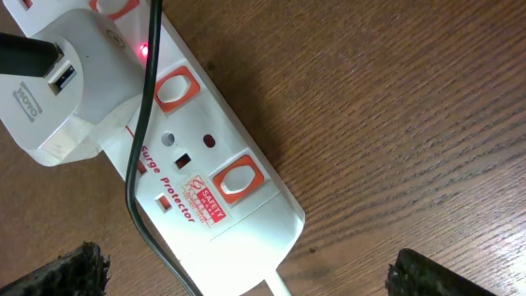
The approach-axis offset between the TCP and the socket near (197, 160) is 6.7 cm.
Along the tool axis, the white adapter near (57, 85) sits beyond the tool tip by 5.8 cm.
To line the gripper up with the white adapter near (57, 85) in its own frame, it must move 4.2 cm up.
